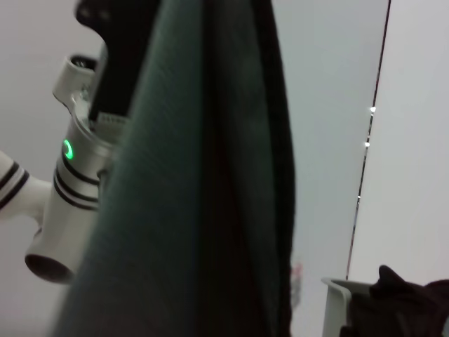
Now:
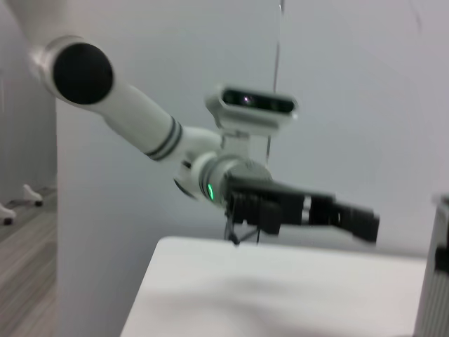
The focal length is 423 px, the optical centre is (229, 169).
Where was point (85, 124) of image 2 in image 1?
out of view
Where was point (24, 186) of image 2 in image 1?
out of view
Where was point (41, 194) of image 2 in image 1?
out of view
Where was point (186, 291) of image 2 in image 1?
out of view
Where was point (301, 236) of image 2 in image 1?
out of view
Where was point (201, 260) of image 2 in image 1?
out of view
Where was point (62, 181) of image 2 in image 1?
out of view
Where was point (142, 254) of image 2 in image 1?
out of view
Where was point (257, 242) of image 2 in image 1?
out of view
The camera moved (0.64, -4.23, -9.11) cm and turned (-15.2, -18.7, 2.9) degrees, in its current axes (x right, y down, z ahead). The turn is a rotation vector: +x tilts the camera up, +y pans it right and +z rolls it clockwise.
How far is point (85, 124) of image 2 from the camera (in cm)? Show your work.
In image 1: out of view, so can't triangulate
Depth: about 77.8 cm
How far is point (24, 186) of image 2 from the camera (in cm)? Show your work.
In image 1: out of view, so can't triangulate
Depth: about 316.6 cm
